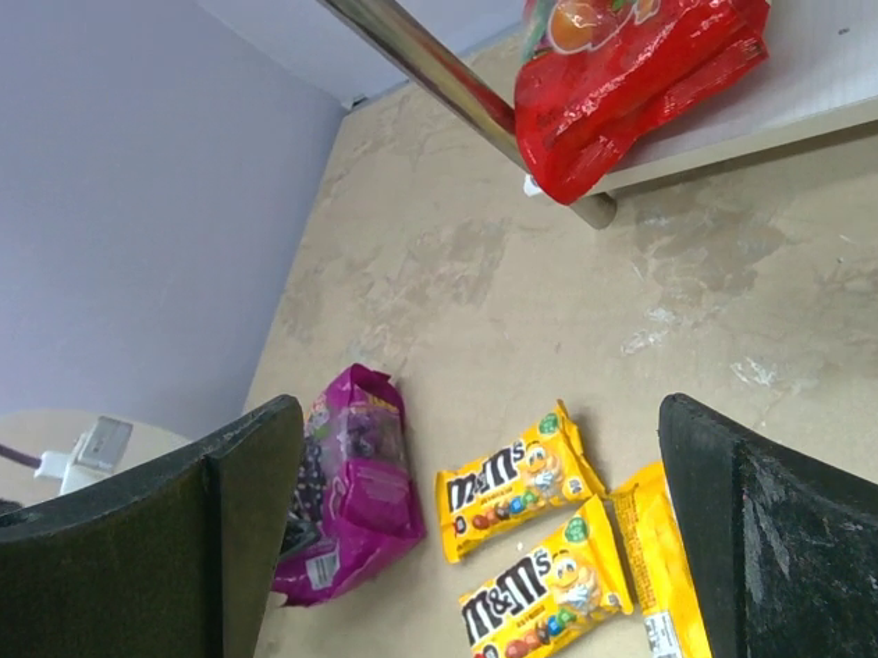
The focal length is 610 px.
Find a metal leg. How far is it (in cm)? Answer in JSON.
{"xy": [494, 111], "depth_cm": 34.9}
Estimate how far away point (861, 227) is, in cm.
31.0
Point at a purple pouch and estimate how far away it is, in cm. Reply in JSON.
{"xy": [355, 487], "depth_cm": 42.9}
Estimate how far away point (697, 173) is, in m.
0.39
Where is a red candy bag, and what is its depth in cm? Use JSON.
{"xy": [629, 59], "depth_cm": 28.1}
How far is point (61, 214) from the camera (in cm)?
64.7
